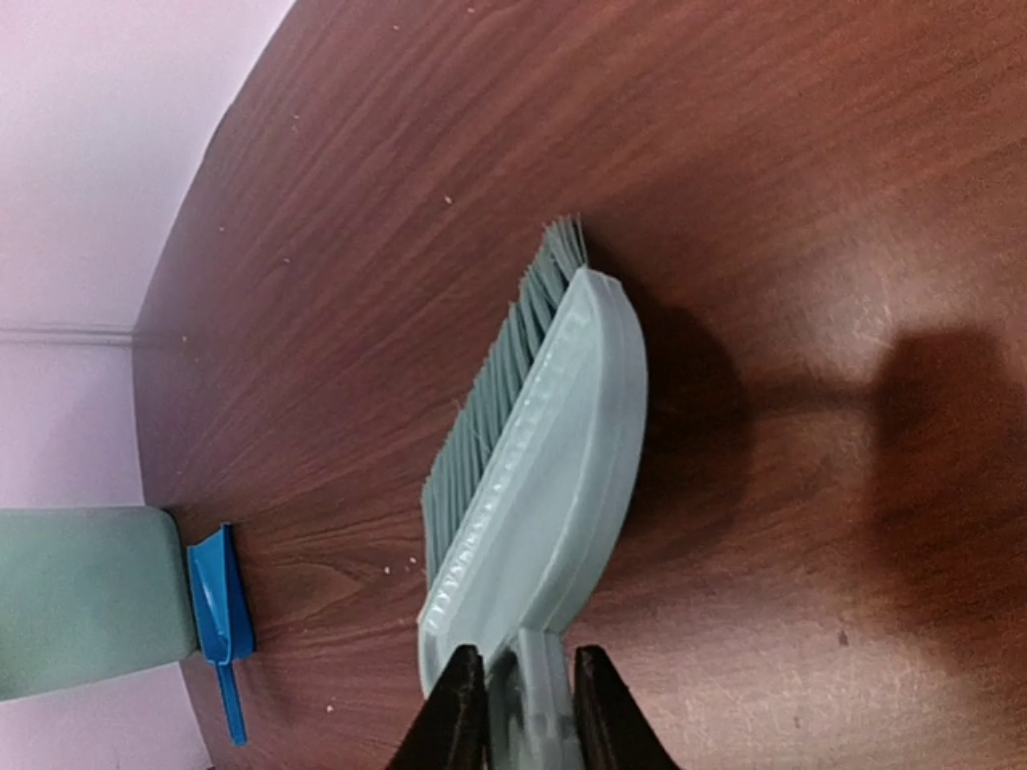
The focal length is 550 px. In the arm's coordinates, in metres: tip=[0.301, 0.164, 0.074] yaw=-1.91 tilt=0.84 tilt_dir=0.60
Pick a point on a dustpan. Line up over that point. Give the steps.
Dustpan: pixel (209, 586)
Going straight down, the gripper lands at: (687, 581)
Offset right in the image ≈ -0.433 m
Offset up in the image ≈ -0.111 m
Image right, in the arm's axes = (cos(yaw), sin(yaw)) = (cos(-1.91), sin(-1.91)) = (-0.333, -0.943)
Image up, in the arm's axes = (-sin(yaw), cos(yaw)) = (0.943, -0.333)
Move = offset right × image right + offset up × image up = -0.433 × (-0.333, -0.943) + (-0.111) × (0.943, -0.333) = (0.040, 0.445) m
Target = tip + move = (0.301, 0.164) + (0.040, 0.445) = (0.341, 0.609) m
Length of the move = √(0.040² + 0.445²) = 0.447 m
Lined up before moving (within 0.02 m)? 0.447 ≥ 0.02, so no
